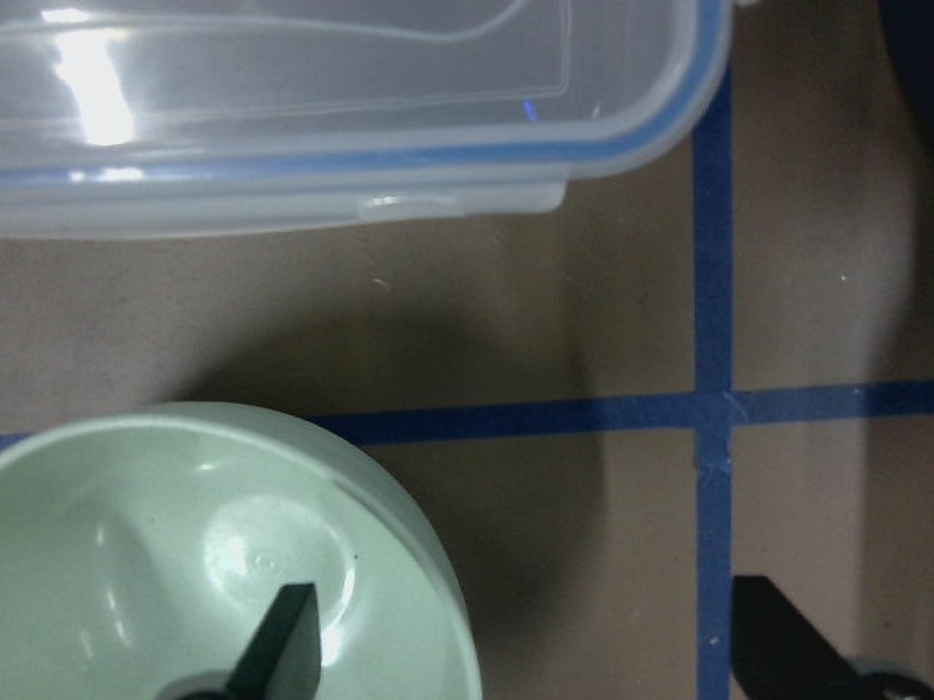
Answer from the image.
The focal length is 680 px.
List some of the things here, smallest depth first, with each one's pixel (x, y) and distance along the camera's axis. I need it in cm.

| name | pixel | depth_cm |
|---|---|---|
| clear plastic container | [118, 117] | 17.8 |
| light green bowl | [142, 554] | 20.3 |

